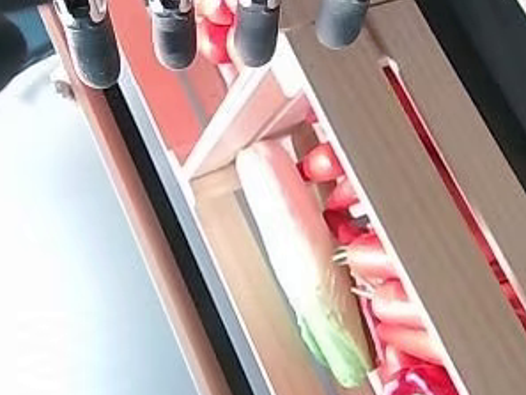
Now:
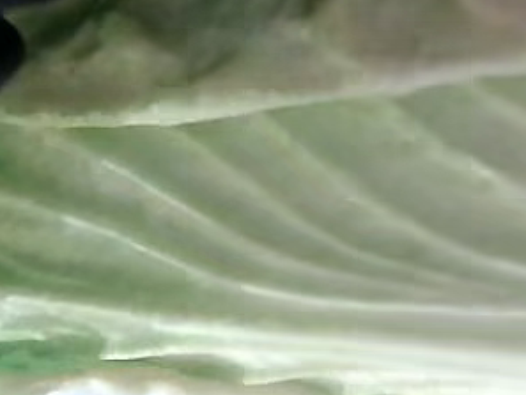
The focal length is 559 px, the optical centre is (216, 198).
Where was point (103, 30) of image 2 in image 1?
moved
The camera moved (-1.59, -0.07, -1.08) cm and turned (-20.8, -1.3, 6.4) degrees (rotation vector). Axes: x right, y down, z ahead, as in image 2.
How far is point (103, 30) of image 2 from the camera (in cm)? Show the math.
In image 1: it moved, so can't triangulate
Estimated depth ≈ 7.8 cm
